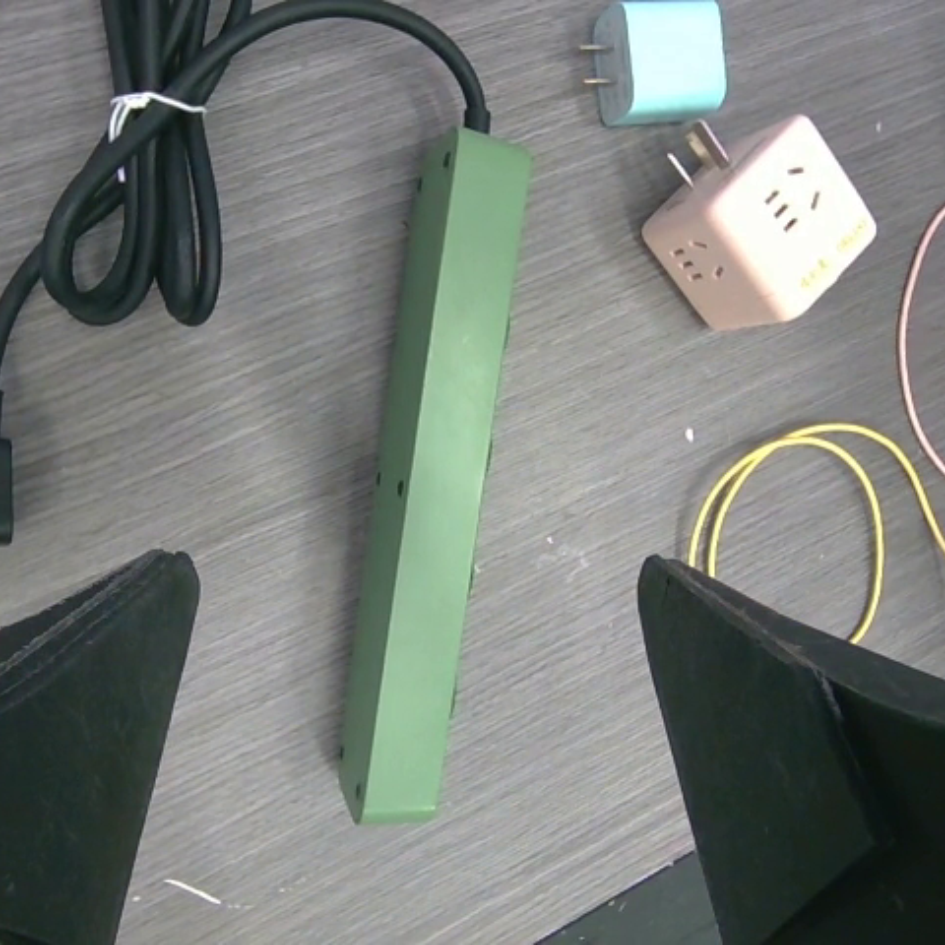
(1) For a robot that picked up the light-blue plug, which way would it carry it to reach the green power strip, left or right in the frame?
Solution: left
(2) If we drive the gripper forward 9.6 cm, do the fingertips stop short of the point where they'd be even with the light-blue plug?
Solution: Yep
